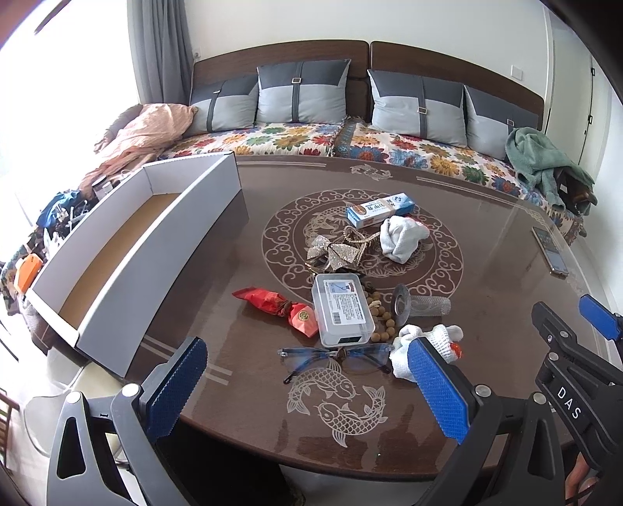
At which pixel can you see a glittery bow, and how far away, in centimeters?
(335, 253), 31.1 centimeters

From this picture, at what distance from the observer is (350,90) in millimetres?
1127

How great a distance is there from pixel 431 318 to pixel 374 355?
3.99 inches

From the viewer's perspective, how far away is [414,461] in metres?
0.17

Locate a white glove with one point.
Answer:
(402,359)

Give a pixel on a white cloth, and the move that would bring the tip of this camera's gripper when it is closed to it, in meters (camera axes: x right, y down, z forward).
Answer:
[403,238], offset (0.148, -0.083, 0.206)

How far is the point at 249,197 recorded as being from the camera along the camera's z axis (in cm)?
52.4

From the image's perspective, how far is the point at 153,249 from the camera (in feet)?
0.99

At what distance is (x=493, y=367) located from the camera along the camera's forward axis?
230 millimetres

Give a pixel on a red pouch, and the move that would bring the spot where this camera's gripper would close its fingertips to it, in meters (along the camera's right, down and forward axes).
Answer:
(280,306), offset (-0.030, 0.010, 0.164)

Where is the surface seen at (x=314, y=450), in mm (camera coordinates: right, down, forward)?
(9, 187, 197)

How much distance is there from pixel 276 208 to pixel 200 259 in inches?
7.39

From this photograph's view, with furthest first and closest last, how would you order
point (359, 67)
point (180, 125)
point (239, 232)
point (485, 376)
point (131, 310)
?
point (180, 125) > point (359, 67) > point (239, 232) > point (131, 310) > point (485, 376)

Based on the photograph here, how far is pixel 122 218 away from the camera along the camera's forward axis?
0.49m

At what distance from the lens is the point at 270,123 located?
125.6 centimetres

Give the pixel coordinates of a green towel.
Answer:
(543, 160)

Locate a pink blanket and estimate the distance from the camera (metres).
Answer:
[144,132], 0.988 metres

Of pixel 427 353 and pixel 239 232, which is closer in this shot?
pixel 427 353

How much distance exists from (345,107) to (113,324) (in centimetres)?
148.0

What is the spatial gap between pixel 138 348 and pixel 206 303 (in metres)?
0.13

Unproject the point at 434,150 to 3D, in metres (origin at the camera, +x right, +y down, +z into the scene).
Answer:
(0.622, -0.575, 0.923)

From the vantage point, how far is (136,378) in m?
0.25

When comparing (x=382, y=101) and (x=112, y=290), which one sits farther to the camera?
(x=382, y=101)
